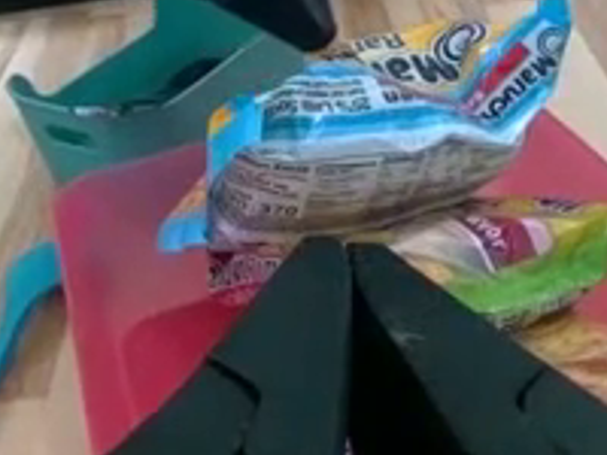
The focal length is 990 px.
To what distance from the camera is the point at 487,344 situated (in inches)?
3.17

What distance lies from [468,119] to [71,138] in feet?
0.708

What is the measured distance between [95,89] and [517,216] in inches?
11.63

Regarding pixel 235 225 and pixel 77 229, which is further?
pixel 77 229

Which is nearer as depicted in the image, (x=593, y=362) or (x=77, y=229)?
(x=593, y=362)

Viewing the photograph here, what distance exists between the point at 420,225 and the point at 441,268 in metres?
0.022

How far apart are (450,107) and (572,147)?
6.5cm

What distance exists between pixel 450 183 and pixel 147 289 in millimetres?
144

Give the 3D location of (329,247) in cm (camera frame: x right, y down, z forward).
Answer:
(0.3, 0.2, 10.3)

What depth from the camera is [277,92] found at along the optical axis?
0.299 metres

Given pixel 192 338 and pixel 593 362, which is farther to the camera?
pixel 192 338

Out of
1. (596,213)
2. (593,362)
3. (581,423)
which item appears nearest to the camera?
(581,423)

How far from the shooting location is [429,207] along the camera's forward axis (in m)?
0.318

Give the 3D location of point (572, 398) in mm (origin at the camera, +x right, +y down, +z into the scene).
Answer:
(19, 12, 72)

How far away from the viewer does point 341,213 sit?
311 millimetres

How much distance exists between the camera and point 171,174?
0.383 m

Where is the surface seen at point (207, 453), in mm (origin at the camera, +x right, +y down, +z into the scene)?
(-6, 14, 63)

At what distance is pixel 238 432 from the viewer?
66mm

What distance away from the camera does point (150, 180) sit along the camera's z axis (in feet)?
1.248

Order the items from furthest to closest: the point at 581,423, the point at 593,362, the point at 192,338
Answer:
the point at 192,338 → the point at 593,362 → the point at 581,423

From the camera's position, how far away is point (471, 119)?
1.005ft

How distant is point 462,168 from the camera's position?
30.9cm

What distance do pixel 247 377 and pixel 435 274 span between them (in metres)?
0.216
